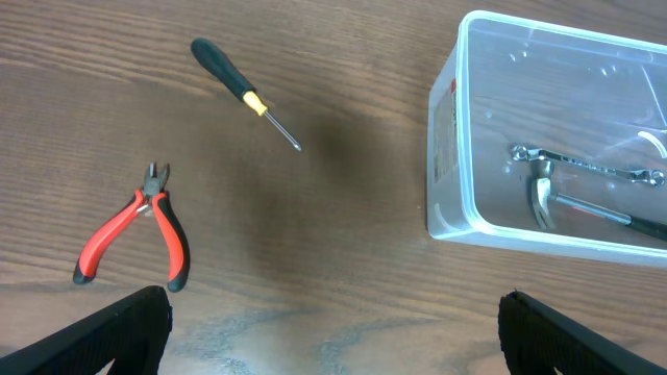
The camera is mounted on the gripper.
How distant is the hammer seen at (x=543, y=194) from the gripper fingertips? I'd put it at 0.319 m.
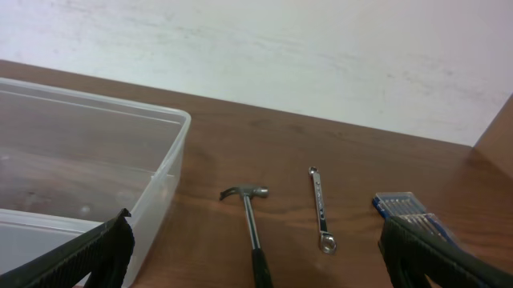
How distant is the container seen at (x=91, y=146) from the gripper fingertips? I'd put it at 0.334 m.
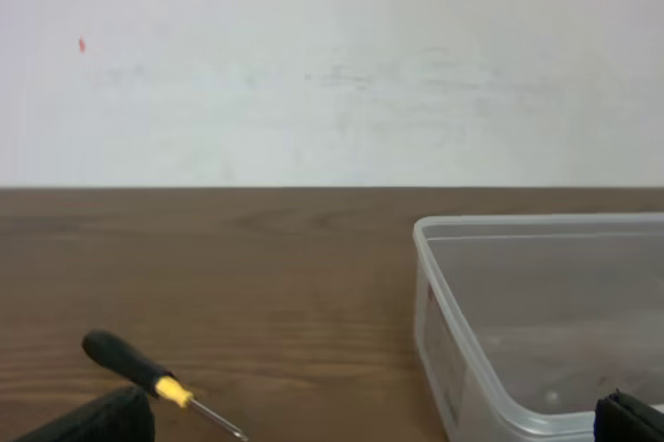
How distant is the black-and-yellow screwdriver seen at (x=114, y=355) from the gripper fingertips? I'd put it at 0.284 m.
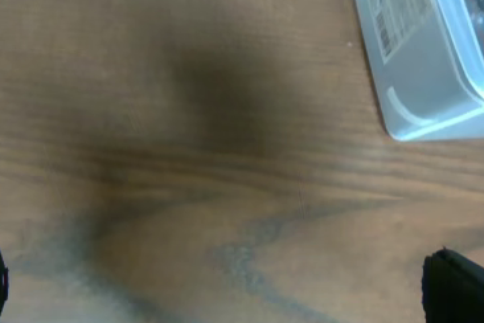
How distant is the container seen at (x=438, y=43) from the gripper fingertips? I'd put it at 0.147 m.
